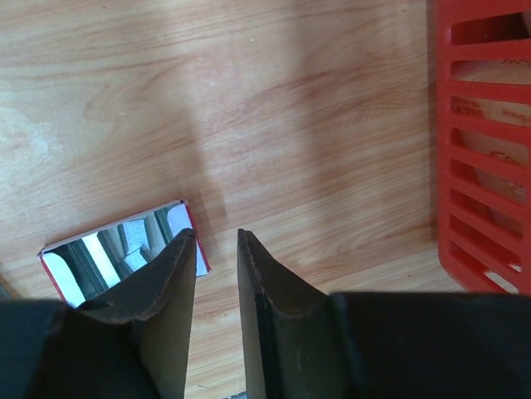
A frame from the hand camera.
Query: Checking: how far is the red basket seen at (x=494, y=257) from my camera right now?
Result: Approximately 148 millimeters
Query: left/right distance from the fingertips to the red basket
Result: 122 millimeters to the right
